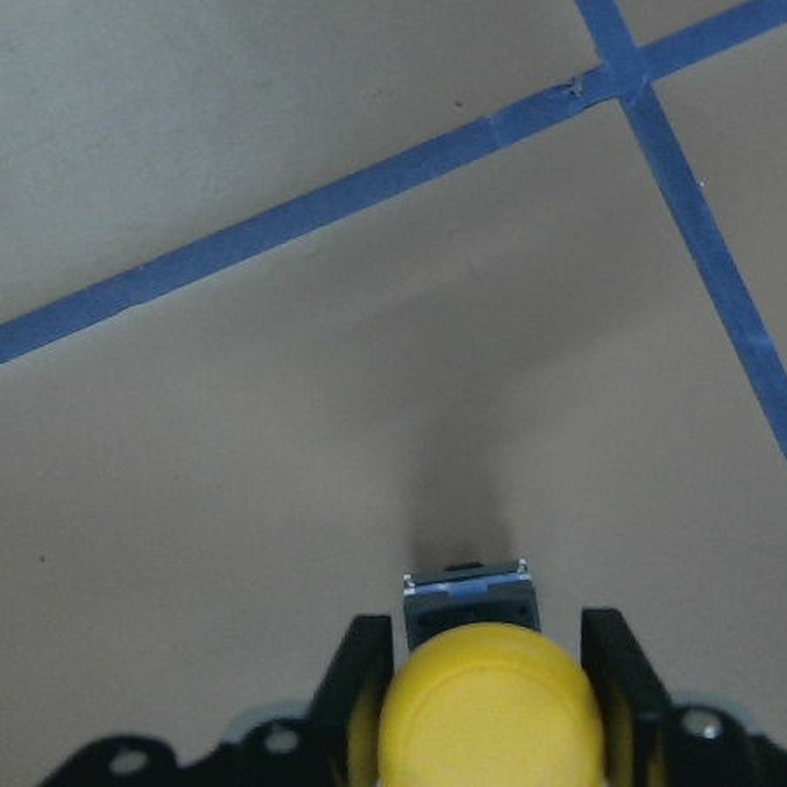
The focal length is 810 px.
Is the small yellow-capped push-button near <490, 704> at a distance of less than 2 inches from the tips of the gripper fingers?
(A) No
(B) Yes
(B)
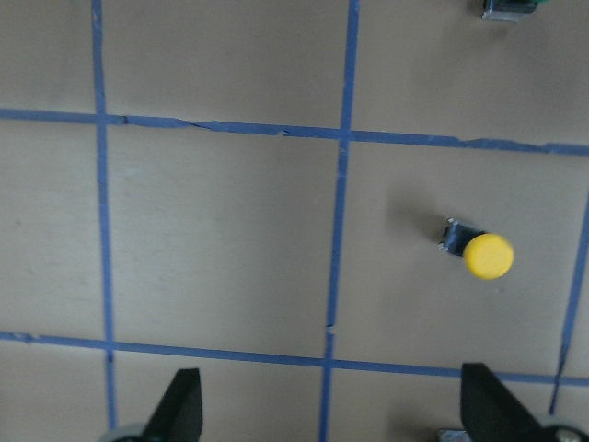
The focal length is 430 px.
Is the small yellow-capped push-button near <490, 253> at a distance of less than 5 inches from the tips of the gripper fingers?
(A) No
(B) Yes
(A)
